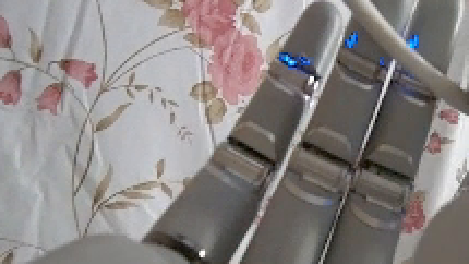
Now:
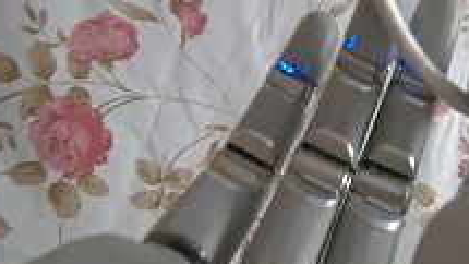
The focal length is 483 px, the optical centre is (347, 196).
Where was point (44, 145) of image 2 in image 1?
out of view
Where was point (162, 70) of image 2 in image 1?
out of view
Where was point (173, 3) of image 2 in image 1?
out of view
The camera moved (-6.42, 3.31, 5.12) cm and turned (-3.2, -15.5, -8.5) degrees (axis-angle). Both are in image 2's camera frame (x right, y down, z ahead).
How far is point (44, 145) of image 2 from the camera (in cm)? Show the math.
Same point in image 1: out of view, so can't triangulate
Depth by eye ~ 31.8 cm
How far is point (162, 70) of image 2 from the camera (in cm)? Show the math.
Same point in image 1: out of view, so can't triangulate
Depth by eye ~ 33.4 cm
